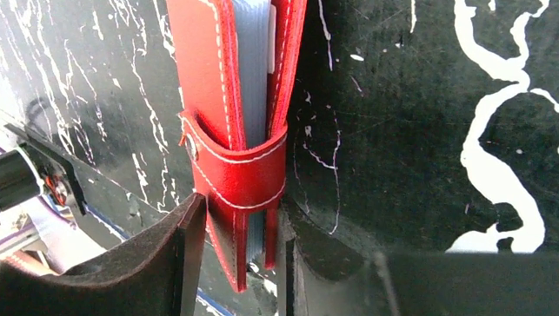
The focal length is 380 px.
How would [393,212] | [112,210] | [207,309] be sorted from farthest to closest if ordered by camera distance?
1. [112,210]
2. [207,309]
3. [393,212]

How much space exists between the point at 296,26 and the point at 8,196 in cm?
44.1

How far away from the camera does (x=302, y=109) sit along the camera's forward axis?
14.4cm

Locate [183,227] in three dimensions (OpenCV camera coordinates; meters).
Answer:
(-0.027, 0.020, 0.106)

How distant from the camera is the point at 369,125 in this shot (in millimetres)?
129

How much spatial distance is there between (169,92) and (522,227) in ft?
0.539

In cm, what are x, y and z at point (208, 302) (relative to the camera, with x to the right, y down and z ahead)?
(-5.5, 11.2, 28.8)

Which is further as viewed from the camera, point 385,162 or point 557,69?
point 385,162

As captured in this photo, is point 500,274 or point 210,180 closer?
point 500,274

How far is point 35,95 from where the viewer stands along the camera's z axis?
1.155ft

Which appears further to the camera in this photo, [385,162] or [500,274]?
[385,162]

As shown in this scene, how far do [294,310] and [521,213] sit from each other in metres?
0.070

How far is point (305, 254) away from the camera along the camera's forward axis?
8.3 cm

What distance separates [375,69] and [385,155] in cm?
3.0

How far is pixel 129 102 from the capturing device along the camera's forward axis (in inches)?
9.10

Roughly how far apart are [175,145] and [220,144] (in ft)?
0.400

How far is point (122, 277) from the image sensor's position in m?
0.063

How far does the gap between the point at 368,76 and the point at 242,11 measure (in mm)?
51

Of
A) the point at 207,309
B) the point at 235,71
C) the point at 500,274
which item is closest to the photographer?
the point at 500,274

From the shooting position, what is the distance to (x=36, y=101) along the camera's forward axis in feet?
1.161

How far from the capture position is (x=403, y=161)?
12.6 centimetres

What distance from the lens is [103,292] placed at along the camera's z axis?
0.168ft

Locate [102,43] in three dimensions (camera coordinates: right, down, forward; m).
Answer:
(-0.108, -0.070, 0.222)
